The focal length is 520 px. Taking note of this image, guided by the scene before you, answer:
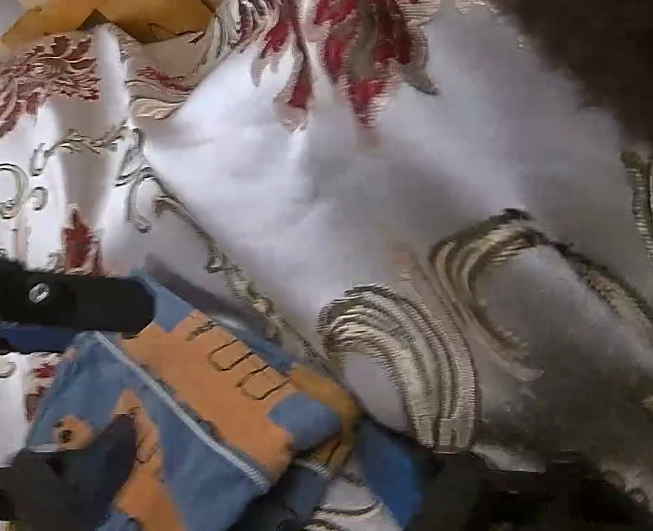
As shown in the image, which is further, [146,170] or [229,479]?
[146,170]

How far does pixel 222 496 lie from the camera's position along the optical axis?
0.459 ft

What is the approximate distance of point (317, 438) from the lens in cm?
14.2

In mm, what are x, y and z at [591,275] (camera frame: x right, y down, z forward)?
(44, 1, 79)

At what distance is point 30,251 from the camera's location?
1.100 ft

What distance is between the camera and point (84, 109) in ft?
1.266

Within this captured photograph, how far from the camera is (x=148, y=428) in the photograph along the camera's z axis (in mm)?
168

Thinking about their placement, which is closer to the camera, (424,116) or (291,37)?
(424,116)

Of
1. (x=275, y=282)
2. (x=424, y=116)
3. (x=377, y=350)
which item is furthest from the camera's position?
(x=275, y=282)

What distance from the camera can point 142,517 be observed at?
154 mm

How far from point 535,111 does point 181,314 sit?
0.148 metres

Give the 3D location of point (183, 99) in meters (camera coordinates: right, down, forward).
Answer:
(-0.057, -0.070, 0.206)

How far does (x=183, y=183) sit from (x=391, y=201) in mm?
87

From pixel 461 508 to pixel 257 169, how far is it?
0.102 m

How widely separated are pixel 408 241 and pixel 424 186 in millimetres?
13

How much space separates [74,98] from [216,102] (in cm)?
29.9

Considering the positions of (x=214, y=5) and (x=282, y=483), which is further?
(x=214, y=5)

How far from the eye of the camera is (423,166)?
0.314 ft

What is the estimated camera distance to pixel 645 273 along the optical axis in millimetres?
73

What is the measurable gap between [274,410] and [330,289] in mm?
46

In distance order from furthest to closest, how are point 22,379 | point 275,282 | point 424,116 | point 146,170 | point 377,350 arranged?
point 22,379
point 146,170
point 275,282
point 377,350
point 424,116

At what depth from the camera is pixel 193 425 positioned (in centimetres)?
15.7

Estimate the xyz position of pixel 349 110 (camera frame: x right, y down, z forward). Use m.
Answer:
(0.005, -0.032, 0.105)
